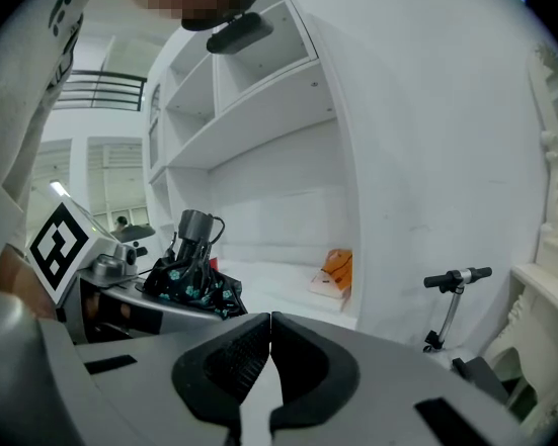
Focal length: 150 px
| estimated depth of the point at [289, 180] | 61.7 centimeters |
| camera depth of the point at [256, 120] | 48.0 centimeters |
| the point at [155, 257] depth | 131.1 centimeters |
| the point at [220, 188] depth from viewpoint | 84.6 centimeters |
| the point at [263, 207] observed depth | 70.3 centimeters |
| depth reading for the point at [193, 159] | 68.6 centimeters |
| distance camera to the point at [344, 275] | 36.6 centimeters |
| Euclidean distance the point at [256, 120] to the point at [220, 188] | 47.8 centimeters |
